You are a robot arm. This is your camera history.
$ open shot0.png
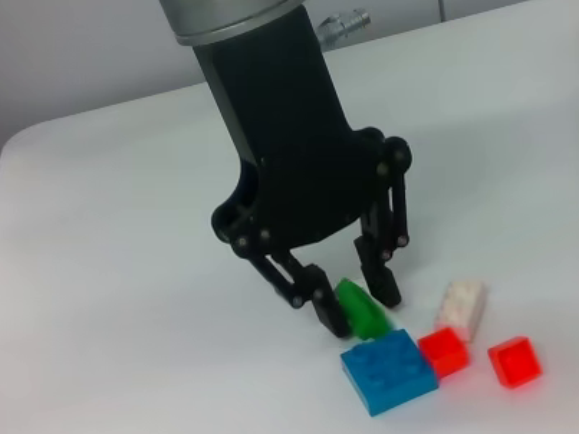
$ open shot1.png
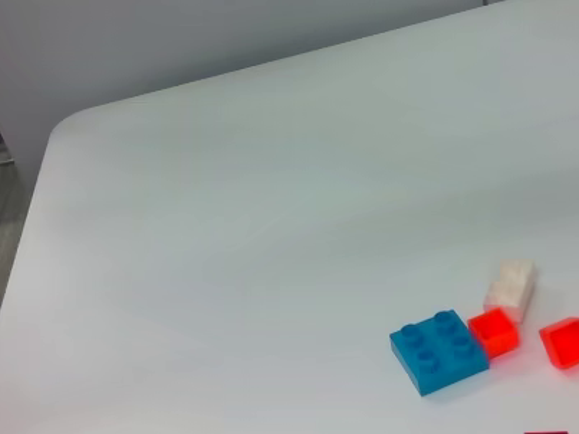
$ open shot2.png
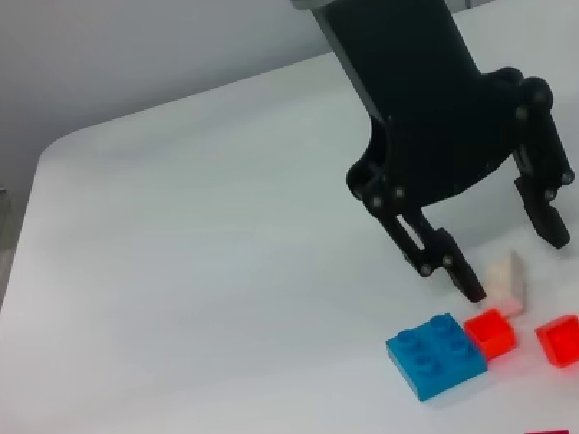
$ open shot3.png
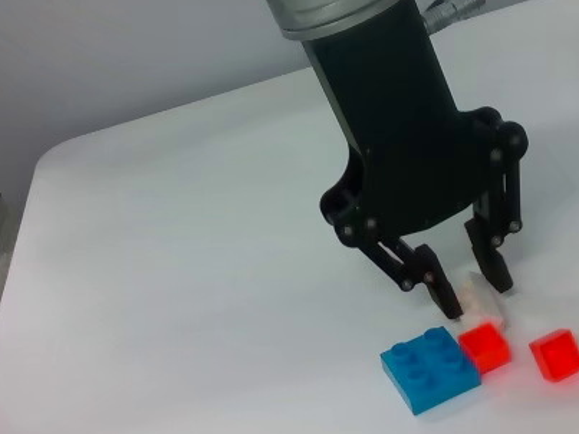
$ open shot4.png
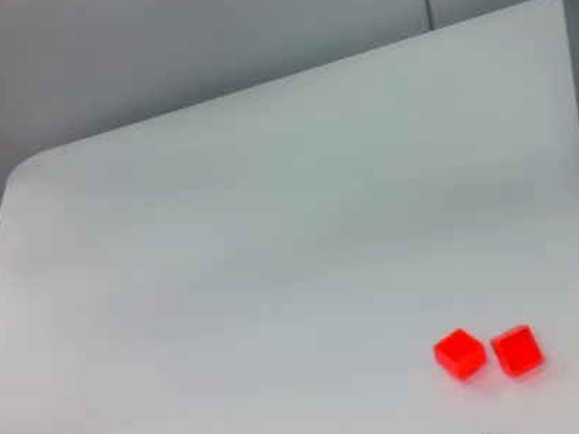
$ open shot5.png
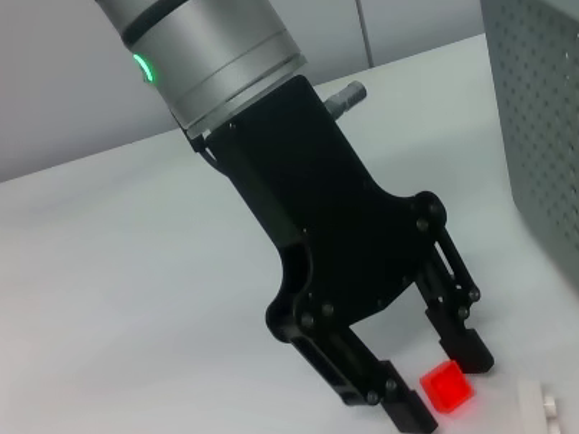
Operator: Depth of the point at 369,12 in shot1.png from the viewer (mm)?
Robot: about 671mm
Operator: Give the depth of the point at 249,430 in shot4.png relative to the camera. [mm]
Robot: about 385mm
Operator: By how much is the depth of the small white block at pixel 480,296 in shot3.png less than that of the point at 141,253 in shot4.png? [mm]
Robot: 126mm
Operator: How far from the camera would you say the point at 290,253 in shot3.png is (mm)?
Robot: about 476mm
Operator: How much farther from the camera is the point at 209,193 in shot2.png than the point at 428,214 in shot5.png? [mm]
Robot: 193mm
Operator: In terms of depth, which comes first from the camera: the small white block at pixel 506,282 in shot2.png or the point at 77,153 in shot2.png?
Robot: the small white block at pixel 506,282 in shot2.png
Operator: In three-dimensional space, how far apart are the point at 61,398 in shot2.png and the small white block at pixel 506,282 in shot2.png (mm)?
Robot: about 217mm
